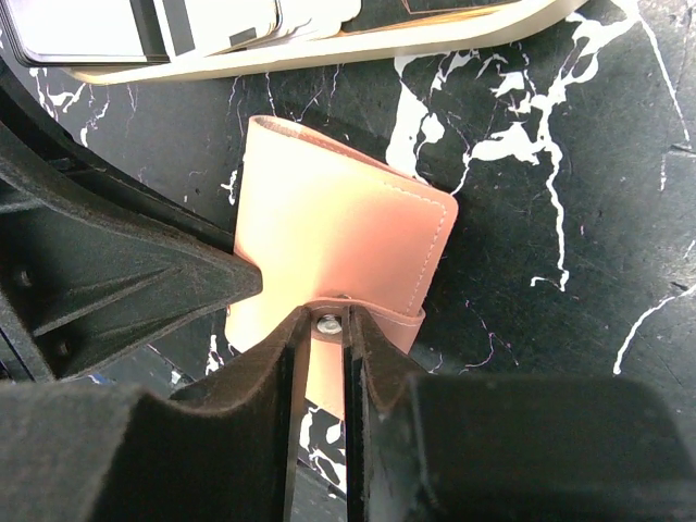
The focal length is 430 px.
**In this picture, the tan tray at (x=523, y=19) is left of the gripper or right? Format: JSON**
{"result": "right"}

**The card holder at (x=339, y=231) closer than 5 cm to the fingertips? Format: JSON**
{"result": true}

